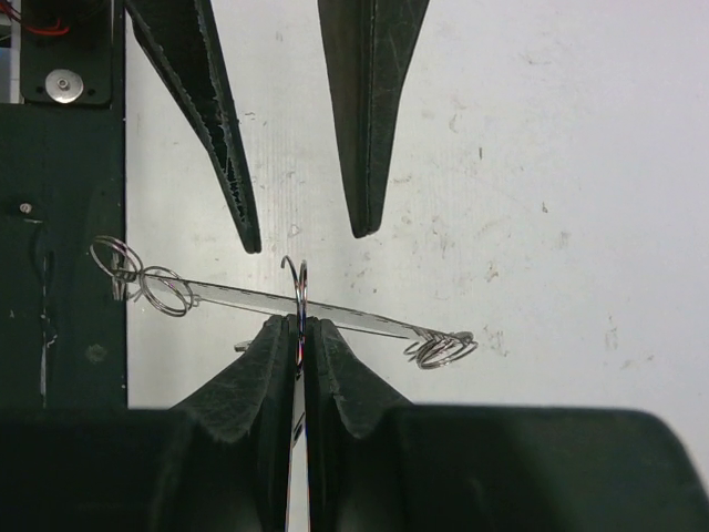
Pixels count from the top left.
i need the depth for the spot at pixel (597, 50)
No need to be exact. about 570 mm
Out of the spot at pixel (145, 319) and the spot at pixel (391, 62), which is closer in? the spot at pixel (391, 62)
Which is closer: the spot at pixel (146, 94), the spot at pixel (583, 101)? the spot at pixel (146, 94)
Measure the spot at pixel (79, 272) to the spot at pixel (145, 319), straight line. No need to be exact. about 67 mm
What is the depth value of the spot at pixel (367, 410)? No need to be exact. about 76 mm
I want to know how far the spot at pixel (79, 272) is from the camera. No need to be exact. about 376 mm
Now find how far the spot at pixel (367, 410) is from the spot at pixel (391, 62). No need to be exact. about 77 mm
